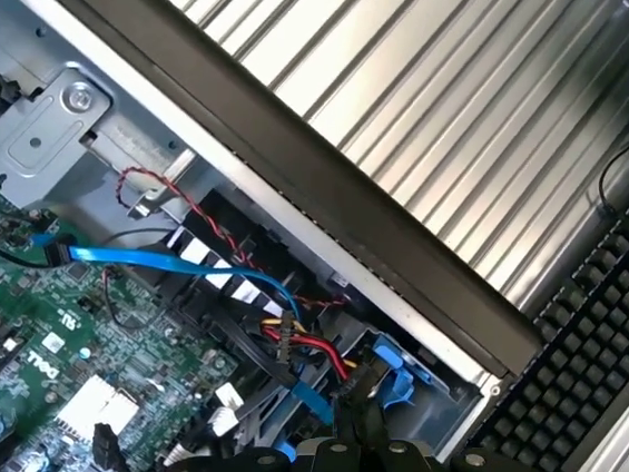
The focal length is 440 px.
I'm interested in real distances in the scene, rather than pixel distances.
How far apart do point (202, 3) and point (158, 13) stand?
20.1cm

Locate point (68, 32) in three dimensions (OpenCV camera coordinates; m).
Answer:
(-0.113, -0.094, 0.205)

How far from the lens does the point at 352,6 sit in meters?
0.401

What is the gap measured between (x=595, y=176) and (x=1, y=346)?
0.534 metres

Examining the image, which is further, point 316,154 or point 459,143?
point 459,143

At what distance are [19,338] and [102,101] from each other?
0.622ft

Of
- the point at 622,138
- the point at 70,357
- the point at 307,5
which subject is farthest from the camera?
the point at 622,138

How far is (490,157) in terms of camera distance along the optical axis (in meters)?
0.410

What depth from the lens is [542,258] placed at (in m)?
0.412

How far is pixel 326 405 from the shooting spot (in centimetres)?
21.8

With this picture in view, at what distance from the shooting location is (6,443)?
29.7 cm

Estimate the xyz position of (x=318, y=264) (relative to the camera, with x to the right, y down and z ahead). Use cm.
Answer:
(0.3, 1.8, 28.2)

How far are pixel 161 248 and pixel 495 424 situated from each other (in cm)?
30.6

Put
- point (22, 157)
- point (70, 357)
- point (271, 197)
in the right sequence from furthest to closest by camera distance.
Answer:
1. point (70, 357)
2. point (22, 157)
3. point (271, 197)

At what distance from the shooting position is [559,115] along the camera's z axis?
0.420m

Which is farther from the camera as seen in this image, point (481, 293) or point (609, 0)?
point (609, 0)

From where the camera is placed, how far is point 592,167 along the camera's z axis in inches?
16.62

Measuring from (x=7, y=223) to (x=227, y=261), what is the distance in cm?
18.5

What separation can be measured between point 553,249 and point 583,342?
0.089m

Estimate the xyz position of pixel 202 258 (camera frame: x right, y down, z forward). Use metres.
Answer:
(-0.071, 0.014, 0.277)

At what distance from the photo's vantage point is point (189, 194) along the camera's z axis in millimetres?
275

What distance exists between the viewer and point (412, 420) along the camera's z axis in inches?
10.37

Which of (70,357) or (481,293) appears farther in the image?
(70,357)
